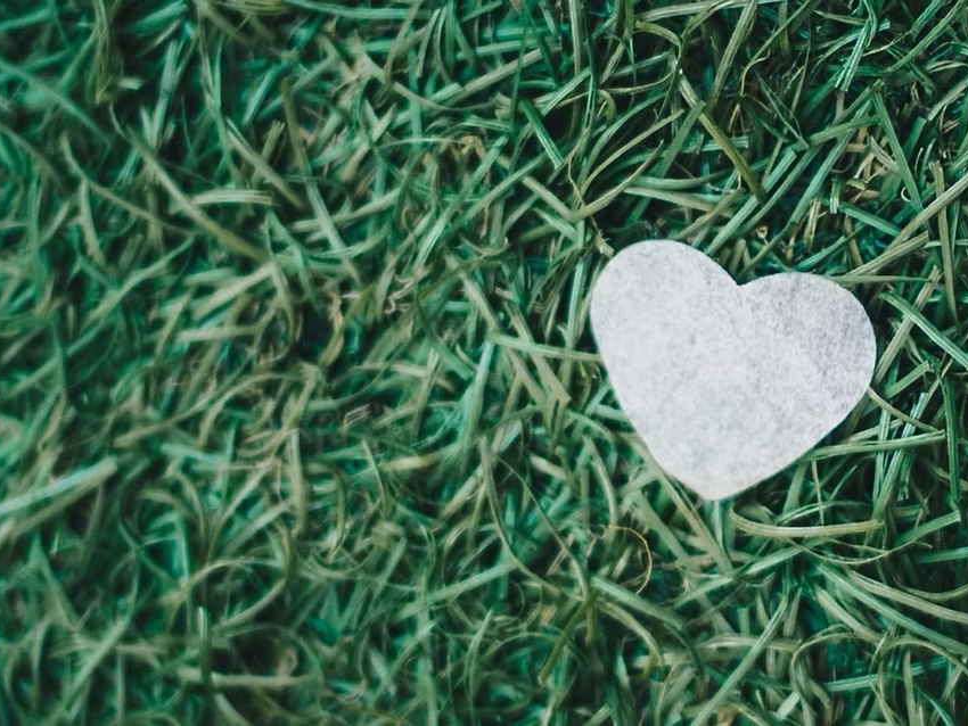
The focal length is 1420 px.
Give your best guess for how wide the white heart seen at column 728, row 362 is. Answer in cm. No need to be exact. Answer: 4cm
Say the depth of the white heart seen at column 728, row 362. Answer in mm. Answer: 204mm
